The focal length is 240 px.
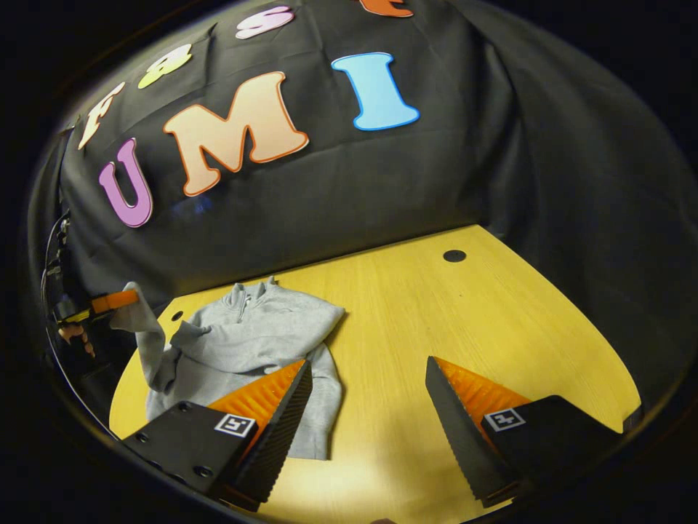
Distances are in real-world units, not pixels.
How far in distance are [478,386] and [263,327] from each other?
41.5cm

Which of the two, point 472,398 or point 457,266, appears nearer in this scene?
point 472,398

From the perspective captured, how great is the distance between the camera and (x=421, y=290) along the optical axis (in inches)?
17.29

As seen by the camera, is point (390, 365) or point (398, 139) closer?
point (390, 365)

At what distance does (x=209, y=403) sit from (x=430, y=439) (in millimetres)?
359

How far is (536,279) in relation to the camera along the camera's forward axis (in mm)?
350

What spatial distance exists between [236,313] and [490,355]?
54.9 cm

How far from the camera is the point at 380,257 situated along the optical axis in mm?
594

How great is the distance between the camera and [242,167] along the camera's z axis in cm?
51.4

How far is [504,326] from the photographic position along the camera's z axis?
0.295 m

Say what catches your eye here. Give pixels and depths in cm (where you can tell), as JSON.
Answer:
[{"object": "sweatshirt", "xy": [243, 349], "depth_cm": 36.4}, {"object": "black cloth wall", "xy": [410, 182], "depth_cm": 54.3}, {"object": "sleeve", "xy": [144, 338]}]

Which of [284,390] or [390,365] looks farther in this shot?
[390,365]

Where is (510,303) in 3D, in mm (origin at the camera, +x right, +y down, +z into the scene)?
(280, 81, 330)

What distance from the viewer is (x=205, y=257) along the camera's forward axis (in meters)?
0.647

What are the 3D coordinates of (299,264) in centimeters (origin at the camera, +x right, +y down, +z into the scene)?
(-14.5, 0.8, 67.4)

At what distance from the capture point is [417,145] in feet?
1.631

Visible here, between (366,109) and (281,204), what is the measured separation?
0.351 meters

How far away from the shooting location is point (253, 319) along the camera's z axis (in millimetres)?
458
